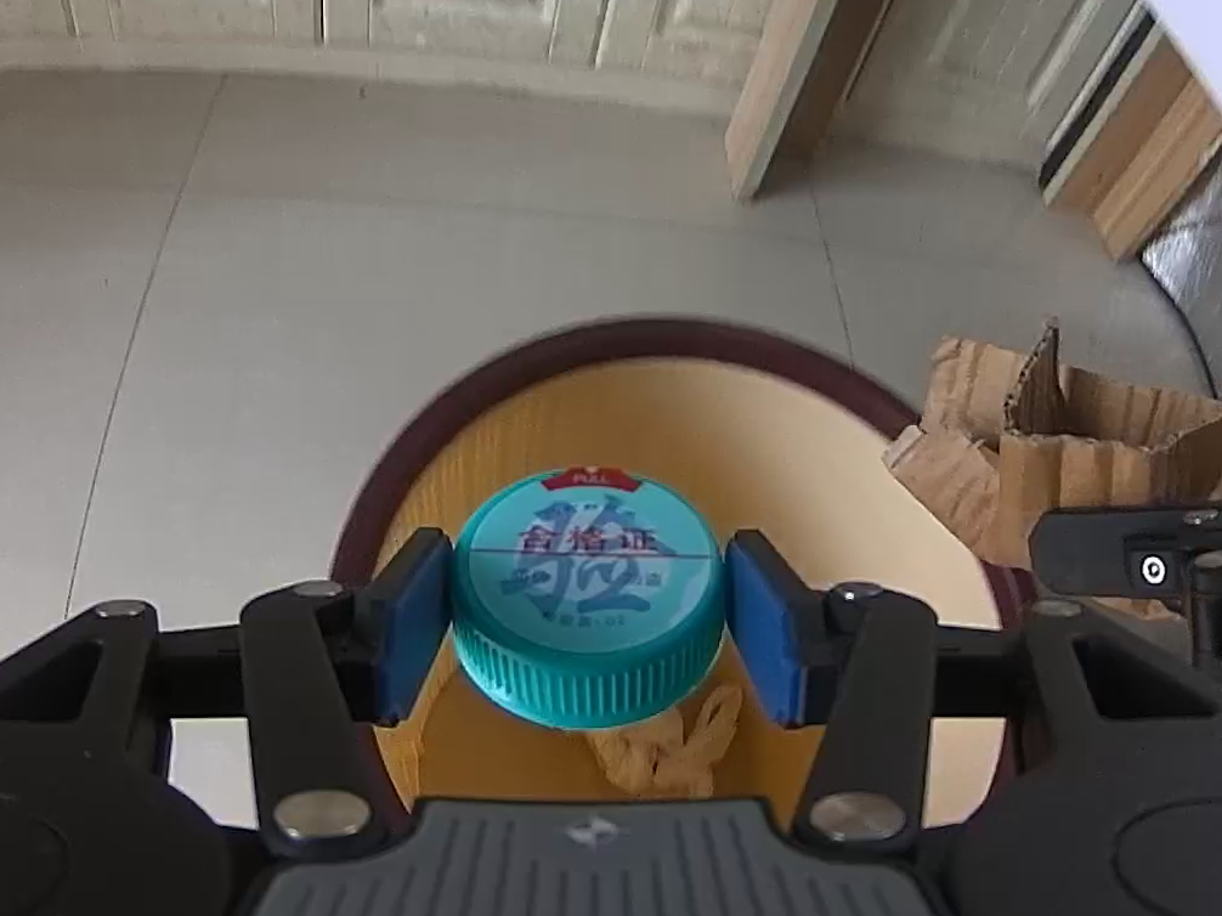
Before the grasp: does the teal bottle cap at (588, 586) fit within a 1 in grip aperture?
nope
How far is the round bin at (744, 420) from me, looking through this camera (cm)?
It's 37.5 cm away.
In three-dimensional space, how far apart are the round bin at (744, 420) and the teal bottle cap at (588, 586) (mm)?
About 249 mm.
